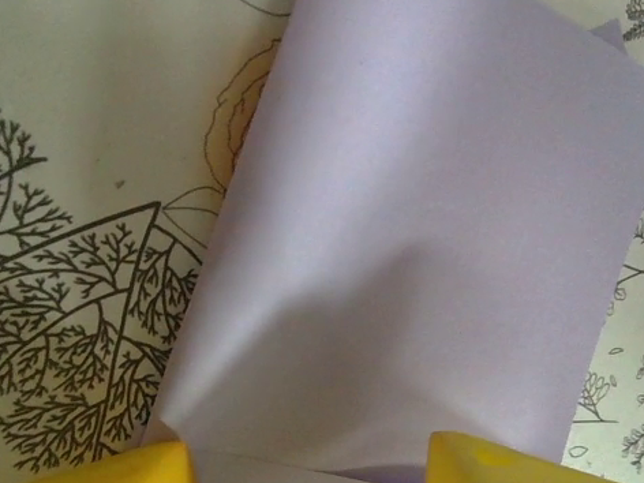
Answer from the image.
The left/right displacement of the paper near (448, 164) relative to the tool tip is 28 millimeters right.
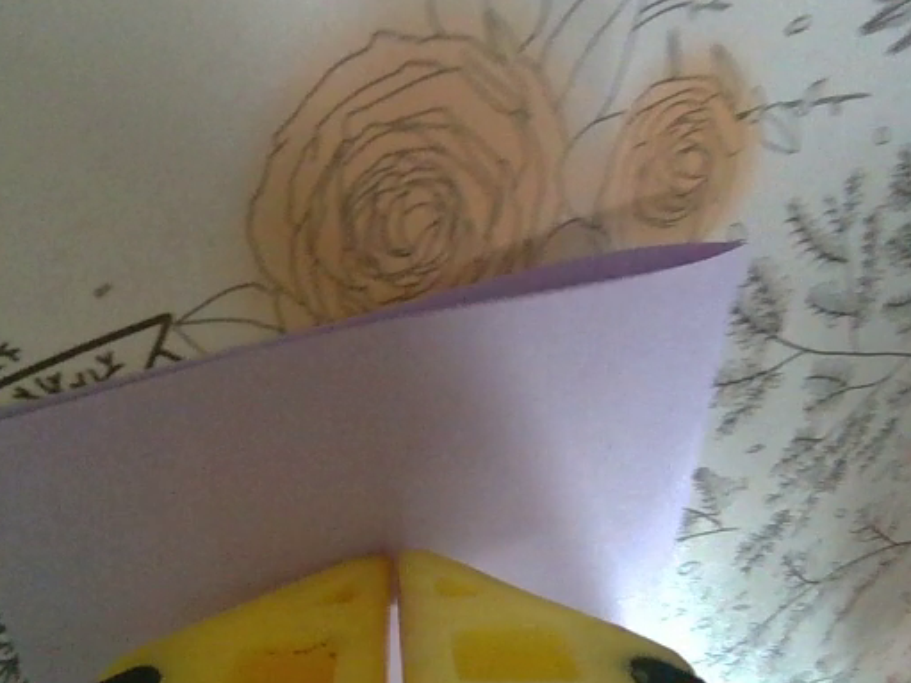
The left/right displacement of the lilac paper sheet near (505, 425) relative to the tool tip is 15 millimeters right.
